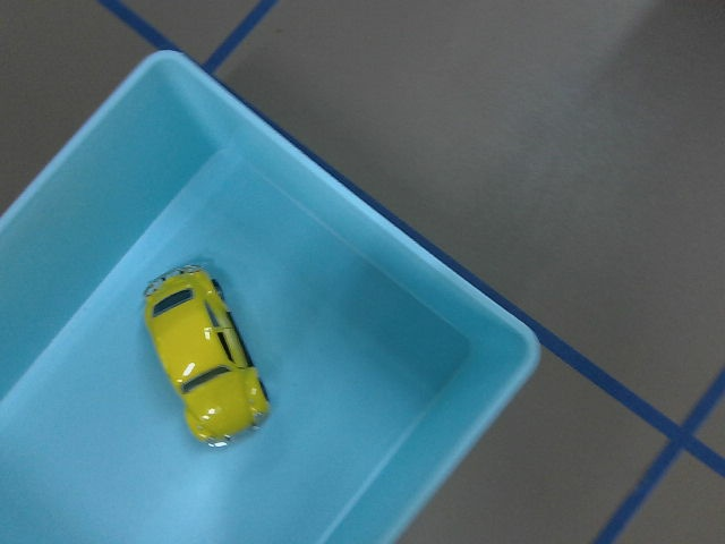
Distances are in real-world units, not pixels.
Distance, the spot at (291,349) to the spot at (421,37)?
Answer: Just about 23.3cm.
distance from camera to the spot at (41,62)?
Answer: Depth: 37.1cm.
Quick one: depth of the spot at (631,458)?
Answer: 33.0cm.
Tell me how far into the scene the spot at (436,464) sits, measured from the camera.
Answer: Depth: 23.8cm.
